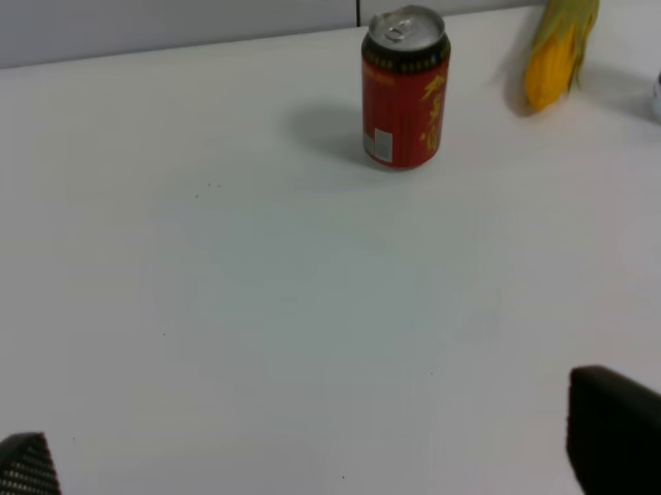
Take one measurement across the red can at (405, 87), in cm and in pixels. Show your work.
Actual size ≈ 6.1 cm
Edges: (362, 87), (446, 87)
Size in pixels = 446 - 362 = 84 px
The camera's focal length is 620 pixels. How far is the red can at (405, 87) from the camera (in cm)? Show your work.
Distance from the camera = focal length · actual size / size in pixels = 620 · 6.1 / 84 = 45.0 cm
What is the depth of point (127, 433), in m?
0.374
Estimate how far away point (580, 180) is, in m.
0.493
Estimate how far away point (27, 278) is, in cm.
44.8
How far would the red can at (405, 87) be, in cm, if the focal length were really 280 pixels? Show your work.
Distance from the camera = focal length · actual size / size in pixels = 280 · 6.1 / 84 = 20.3 cm
